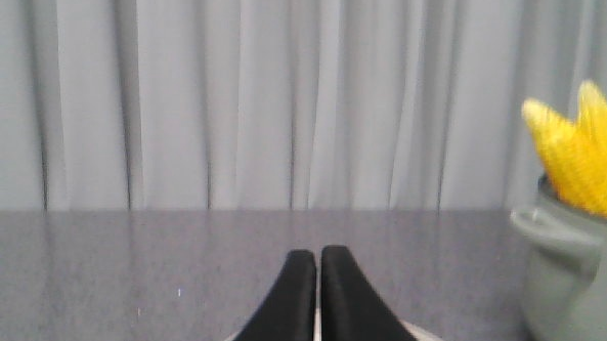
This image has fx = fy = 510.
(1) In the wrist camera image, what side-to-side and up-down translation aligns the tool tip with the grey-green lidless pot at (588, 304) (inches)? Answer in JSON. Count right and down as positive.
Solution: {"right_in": 7.4, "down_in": 6.0}
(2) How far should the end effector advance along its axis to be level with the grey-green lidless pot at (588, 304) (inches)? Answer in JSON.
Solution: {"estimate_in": 7.2}
